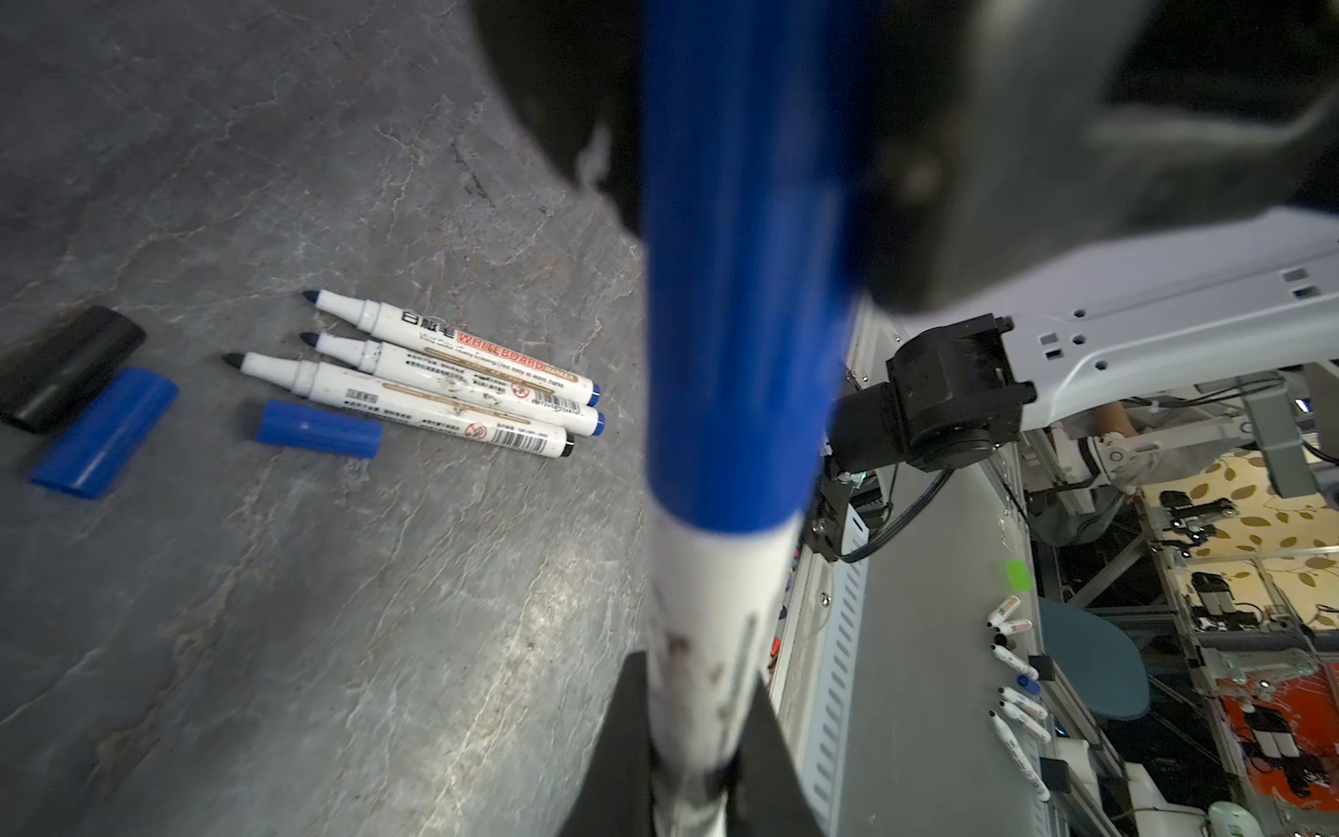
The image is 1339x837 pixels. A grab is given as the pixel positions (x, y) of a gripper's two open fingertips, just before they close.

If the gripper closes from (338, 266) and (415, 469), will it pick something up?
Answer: Yes

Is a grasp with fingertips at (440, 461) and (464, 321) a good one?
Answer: Yes

